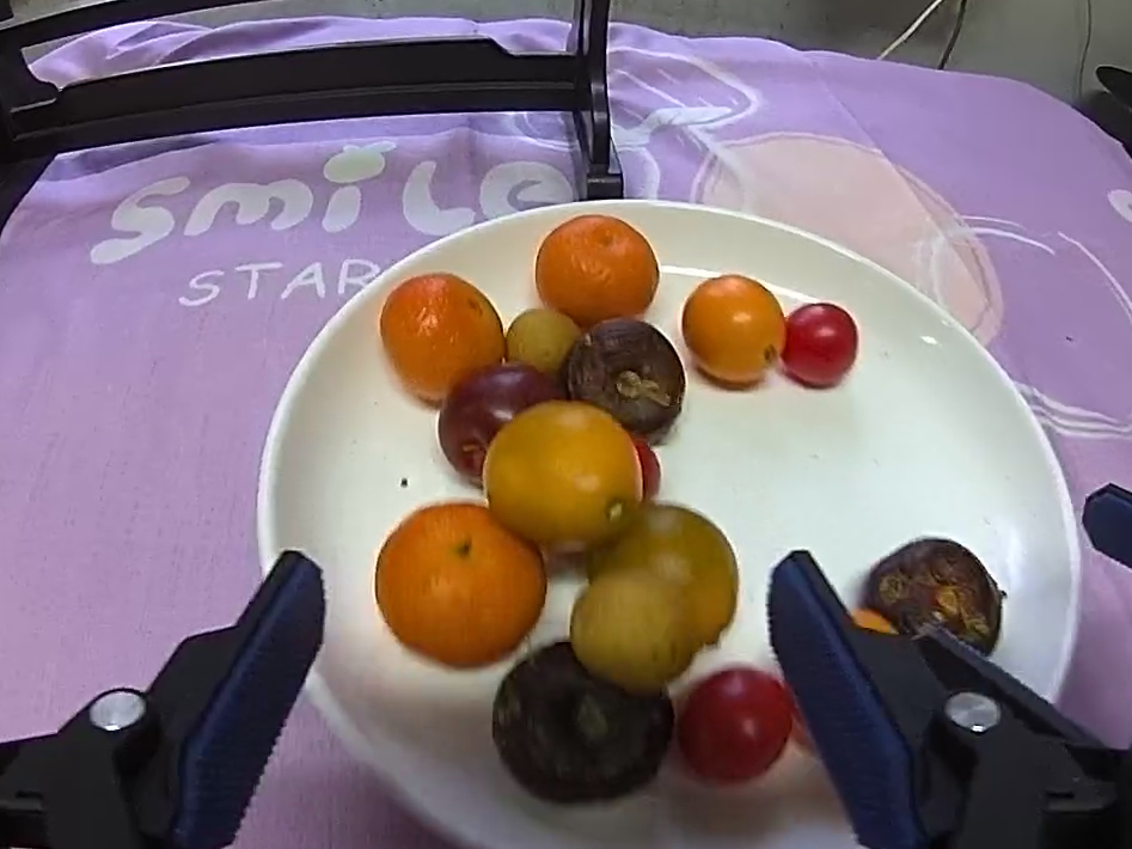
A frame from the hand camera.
Using top-left origin pixel coordinates, which of the tangerine at (x=598, y=273) or the orange fruit at (x=458, y=591) has the minimum vertical coordinate?
[A] the orange fruit [B] the tangerine
[B] the tangerine

If a torch held at the camera lights two identical objects, which ends up lit more weakly, the tangerine at (x=598, y=273) or the orange fruit at (x=458, y=591)?
[A] the tangerine [B] the orange fruit
[A] the tangerine

Applying a synthetic depth-of-field filter focused right near the lens, which would lose more detail, the tangerine at (x=598, y=273) or the orange fruit at (x=458, y=591)?
[A] the tangerine [B] the orange fruit
[A] the tangerine

